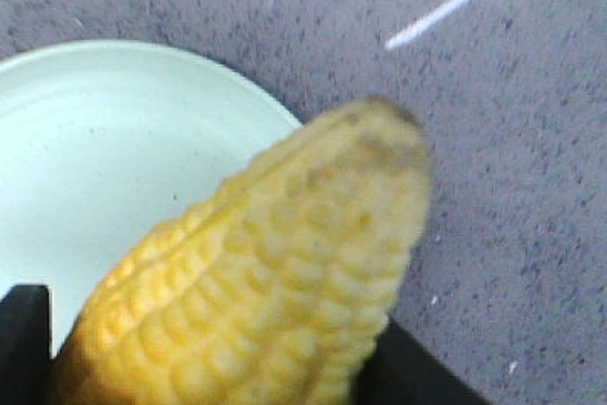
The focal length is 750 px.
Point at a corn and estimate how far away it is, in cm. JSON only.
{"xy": [209, 362], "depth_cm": 9.3}
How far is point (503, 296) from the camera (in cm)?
33.6
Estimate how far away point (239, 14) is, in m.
0.32
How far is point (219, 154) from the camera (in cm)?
29.9
